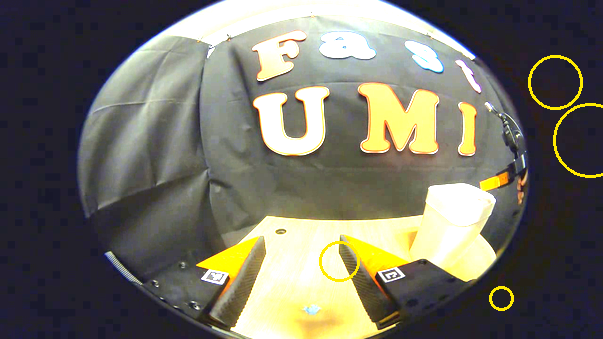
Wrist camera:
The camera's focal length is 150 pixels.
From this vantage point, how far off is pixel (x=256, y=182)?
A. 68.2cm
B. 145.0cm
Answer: A
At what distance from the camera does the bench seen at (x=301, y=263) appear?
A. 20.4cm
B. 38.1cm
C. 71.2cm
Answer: B
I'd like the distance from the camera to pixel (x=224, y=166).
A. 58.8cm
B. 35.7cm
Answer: A
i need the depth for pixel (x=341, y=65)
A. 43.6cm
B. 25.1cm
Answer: A
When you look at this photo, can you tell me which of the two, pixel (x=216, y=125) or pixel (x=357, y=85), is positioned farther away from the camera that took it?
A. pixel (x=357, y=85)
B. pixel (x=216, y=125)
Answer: B
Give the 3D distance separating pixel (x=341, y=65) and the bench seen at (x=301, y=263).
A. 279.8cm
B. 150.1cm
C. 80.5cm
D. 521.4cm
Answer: C
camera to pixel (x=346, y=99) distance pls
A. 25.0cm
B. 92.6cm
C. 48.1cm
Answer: C
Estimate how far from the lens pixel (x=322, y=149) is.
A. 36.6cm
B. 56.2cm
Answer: B
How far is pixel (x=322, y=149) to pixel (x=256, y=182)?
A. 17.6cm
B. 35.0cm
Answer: B
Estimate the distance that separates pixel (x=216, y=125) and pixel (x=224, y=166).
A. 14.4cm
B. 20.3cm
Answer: B
